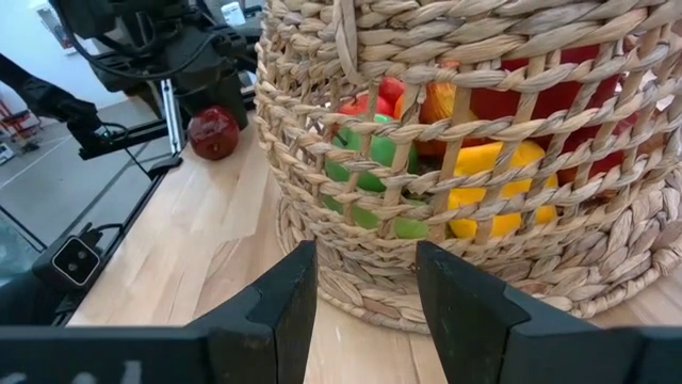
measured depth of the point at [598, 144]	148 mm
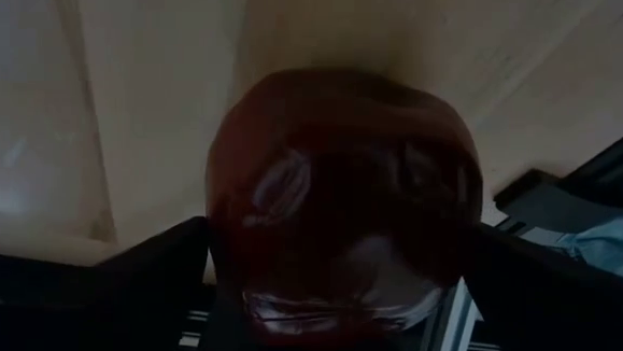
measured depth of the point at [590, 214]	165 mm
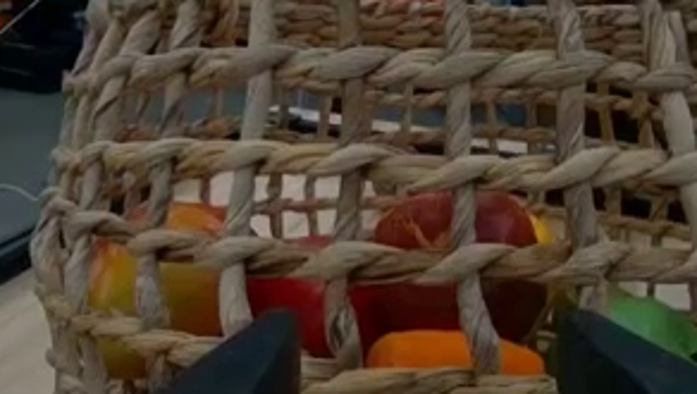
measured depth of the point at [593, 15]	165 mm
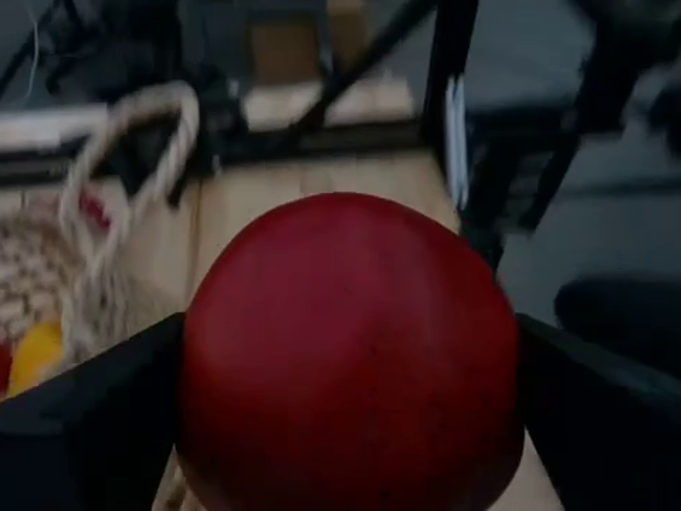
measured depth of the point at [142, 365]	76 mm
